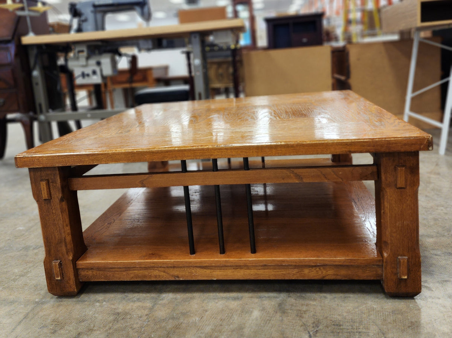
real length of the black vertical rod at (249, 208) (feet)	0.8
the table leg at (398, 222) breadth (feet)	0.3
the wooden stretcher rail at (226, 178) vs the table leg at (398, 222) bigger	wooden stretcher rail
